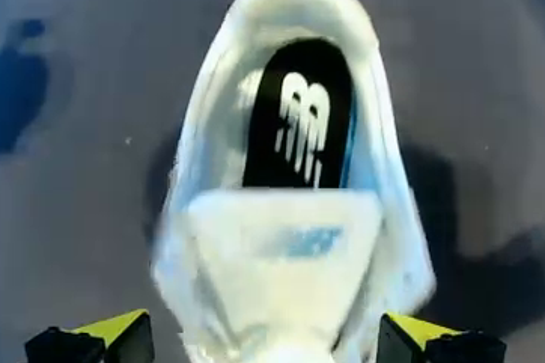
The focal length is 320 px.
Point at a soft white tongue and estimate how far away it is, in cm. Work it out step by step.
Position in the image: (285, 252)
Edge pixels: (203, 270), (365, 273)
Size in the image = √((365 − 203)² + (273 − 270)²) = 162 px
Real size ≈ 6.4 cm
Depth = focal length × real size / size in the image = 320 × 6.4 / 162 = 12.6 cm
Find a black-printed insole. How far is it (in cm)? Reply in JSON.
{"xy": [301, 119], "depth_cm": 16.6}
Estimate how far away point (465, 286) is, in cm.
21.3
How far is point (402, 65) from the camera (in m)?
0.202
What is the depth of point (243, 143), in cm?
17.0
